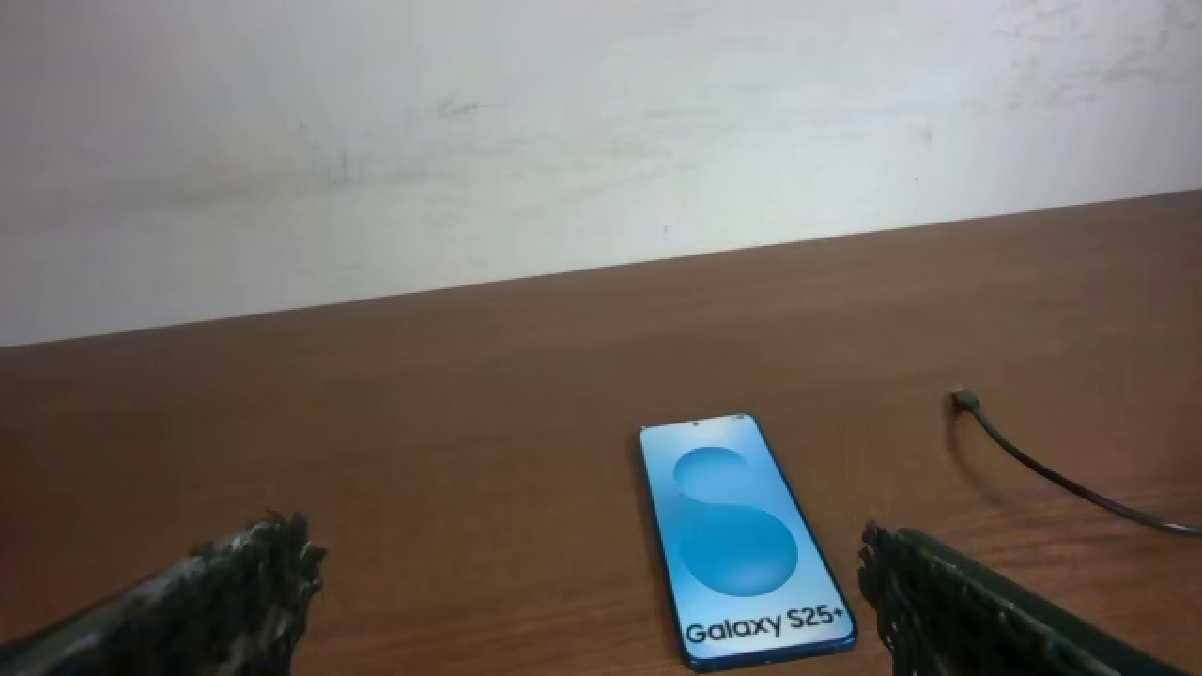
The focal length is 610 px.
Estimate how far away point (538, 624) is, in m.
0.283
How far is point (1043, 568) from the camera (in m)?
0.282
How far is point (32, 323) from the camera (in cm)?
59.8
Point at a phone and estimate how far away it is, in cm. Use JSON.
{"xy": [761, 611], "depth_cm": 26.9}
